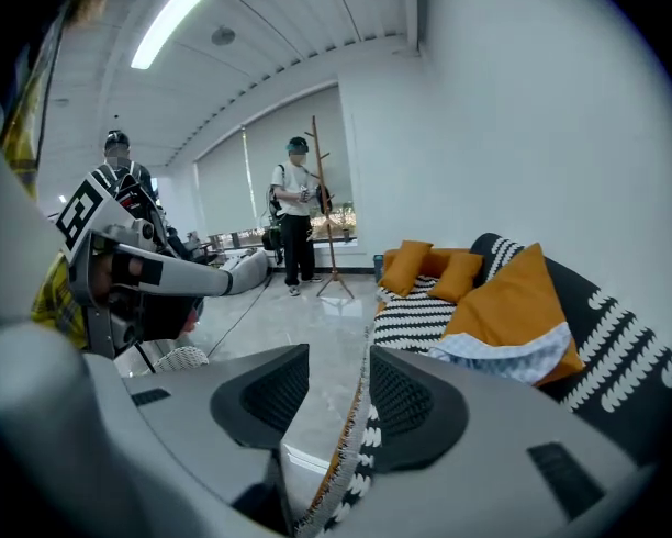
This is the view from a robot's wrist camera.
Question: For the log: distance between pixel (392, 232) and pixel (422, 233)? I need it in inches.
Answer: Estimated: 12.6 inches.

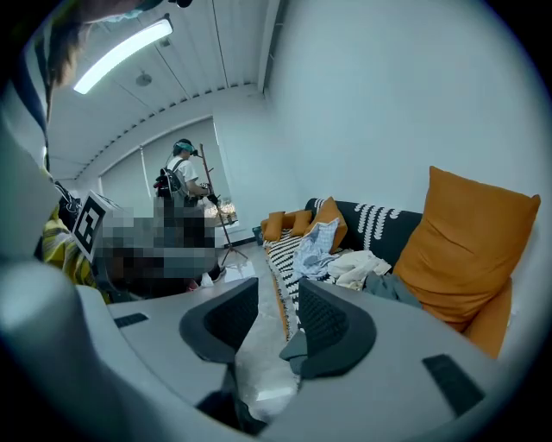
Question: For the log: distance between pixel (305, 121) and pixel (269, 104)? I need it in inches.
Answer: Estimated: 54.7 inches.

